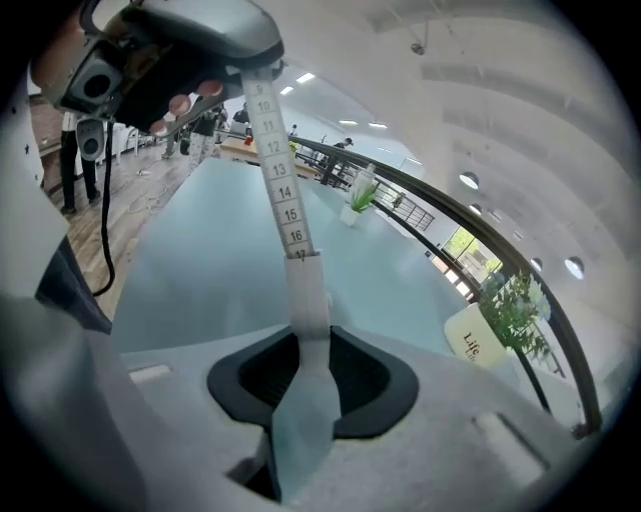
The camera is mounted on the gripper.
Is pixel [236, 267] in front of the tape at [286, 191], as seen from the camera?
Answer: No.
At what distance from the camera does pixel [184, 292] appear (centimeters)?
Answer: 11.4
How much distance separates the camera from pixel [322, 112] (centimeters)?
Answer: 403.6
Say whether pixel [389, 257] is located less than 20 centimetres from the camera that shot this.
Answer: No.
